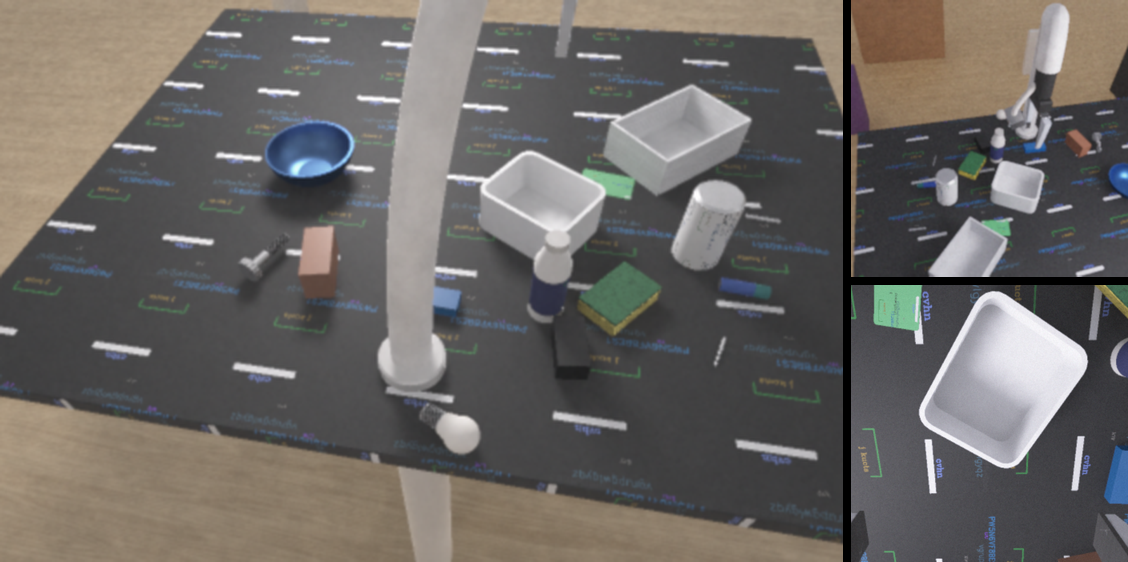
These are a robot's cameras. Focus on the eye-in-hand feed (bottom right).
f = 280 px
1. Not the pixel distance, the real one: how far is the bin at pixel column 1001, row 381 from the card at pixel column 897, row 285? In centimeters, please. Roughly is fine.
17
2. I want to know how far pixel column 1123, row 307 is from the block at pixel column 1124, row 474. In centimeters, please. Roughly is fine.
22
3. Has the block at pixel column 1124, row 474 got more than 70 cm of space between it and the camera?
Nope.
